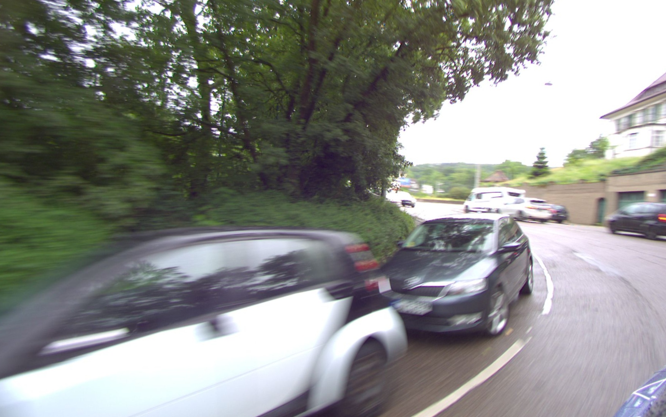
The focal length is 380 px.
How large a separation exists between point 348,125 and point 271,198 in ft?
8.98

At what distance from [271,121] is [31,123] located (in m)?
6.16

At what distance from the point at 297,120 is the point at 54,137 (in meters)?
5.48

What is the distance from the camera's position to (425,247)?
671cm

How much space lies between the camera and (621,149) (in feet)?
137

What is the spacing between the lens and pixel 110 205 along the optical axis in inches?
245

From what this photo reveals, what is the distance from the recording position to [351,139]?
11.2 metres

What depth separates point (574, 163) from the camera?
41.1 m

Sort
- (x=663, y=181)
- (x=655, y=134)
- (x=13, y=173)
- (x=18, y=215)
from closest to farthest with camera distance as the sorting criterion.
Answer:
(x=18, y=215) → (x=13, y=173) → (x=663, y=181) → (x=655, y=134)

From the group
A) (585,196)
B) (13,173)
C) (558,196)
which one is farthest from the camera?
(558,196)

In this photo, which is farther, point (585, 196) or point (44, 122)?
point (585, 196)

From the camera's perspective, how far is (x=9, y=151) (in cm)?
588

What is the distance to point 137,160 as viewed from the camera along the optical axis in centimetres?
677

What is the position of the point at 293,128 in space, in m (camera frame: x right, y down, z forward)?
(-1.09, -2.08, 10.37)

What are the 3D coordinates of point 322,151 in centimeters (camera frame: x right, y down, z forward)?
(-33, -161, 1113)

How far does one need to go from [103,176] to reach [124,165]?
148cm

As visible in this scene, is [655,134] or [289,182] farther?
[655,134]

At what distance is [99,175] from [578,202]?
36.2 metres

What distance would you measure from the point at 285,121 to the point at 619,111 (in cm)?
5035

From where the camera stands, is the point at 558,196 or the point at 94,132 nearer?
the point at 94,132

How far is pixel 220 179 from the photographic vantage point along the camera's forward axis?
37.5 ft

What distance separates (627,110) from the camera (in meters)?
43.9

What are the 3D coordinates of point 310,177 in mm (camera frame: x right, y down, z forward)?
(-716, -942, 12019)
